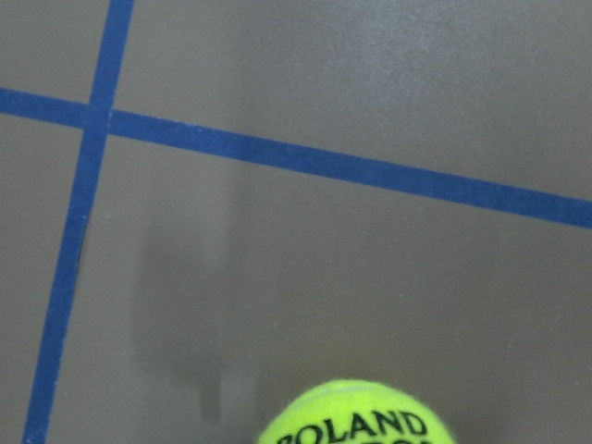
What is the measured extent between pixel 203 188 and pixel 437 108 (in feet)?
0.314

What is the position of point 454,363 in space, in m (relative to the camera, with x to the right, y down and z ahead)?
(0.061, 0.055, 0.163)

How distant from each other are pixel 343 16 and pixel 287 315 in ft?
0.389

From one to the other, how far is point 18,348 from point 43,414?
0.029 m

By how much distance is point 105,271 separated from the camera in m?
0.173

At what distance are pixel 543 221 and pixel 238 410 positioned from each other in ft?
0.454

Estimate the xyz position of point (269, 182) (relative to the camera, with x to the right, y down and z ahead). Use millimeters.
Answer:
(-10, -15, 168)

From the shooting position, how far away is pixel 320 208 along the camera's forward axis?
166 mm

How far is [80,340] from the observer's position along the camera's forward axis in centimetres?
17.4

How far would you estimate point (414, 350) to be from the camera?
16.4 cm

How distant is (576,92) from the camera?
0.521 feet

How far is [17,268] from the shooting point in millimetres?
176

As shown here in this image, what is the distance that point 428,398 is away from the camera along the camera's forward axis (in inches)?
6.45

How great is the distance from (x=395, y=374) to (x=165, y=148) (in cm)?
12.7

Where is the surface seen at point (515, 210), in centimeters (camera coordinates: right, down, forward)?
(8.3, -0.4, 16.1)

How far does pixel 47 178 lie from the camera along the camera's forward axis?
0.174 m

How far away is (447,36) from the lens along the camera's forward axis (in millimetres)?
162

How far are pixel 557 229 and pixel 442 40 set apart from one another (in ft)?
0.275
